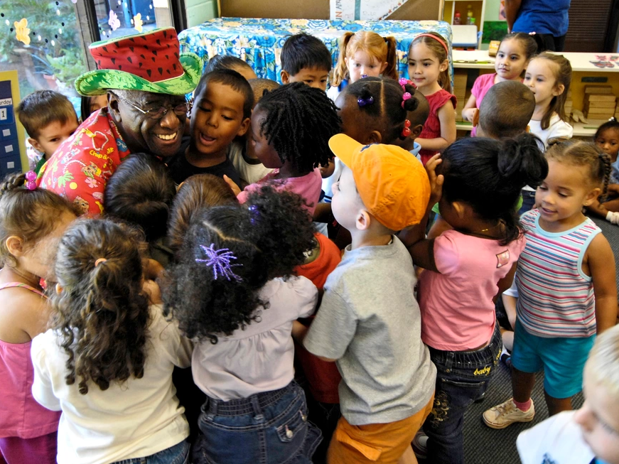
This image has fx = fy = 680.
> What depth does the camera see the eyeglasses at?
Approx. 1.76 m
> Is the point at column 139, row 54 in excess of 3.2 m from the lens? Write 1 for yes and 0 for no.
0
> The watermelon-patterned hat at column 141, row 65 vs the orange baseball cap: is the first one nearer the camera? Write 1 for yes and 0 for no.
0
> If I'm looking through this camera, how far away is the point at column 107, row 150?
Approx. 1.74 m
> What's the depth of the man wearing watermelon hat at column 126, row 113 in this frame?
Approx. 1.78 m
